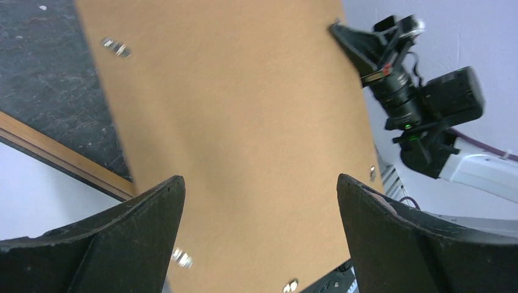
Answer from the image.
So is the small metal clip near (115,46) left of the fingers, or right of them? left
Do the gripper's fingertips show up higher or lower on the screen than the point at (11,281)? higher
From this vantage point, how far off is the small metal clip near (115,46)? roughly 21.4cm
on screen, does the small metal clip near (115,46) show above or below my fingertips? above
